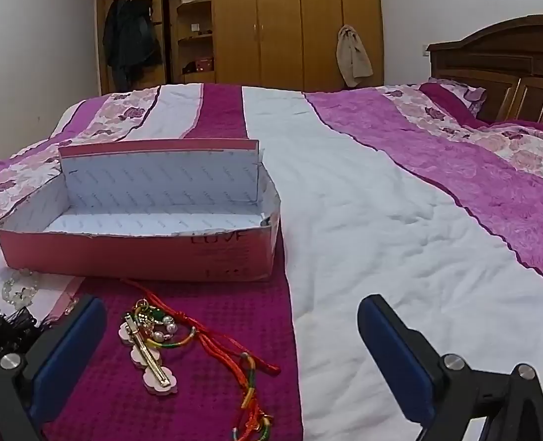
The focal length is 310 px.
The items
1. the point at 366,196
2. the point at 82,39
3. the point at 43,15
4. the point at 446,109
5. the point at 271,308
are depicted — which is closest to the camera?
the point at 271,308

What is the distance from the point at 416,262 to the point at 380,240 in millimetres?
48

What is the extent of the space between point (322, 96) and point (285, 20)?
5.145 feet

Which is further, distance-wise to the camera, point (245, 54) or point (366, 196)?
point (245, 54)

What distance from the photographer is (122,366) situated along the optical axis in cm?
15.7

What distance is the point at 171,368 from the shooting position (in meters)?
0.162

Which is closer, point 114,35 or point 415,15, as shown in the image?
point 415,15

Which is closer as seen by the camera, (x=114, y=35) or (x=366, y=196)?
(x=366, y=196)

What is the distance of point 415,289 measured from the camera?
0.750 feet

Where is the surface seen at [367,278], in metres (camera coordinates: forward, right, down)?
(0.245, 0.081, 0.049)

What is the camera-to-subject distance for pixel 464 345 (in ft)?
0.556

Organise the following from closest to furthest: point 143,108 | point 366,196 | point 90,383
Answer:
point 90,383 → point 366,196 → point 143,108

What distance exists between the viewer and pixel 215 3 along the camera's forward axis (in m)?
2.149

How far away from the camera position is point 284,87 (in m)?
2.555

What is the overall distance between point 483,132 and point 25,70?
2.817 metres

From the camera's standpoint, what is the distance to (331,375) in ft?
0.534

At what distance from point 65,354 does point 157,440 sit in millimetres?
93

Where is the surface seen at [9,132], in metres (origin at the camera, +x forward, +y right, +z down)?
(1.484, -1.812, -0.614)

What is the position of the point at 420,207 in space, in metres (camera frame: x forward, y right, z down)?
(0.373, 0.201, -0.016)

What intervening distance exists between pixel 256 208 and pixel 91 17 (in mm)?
3487

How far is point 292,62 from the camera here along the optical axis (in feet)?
8.064

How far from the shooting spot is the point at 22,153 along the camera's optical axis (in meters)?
0.750

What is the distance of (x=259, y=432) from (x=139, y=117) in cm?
115.6
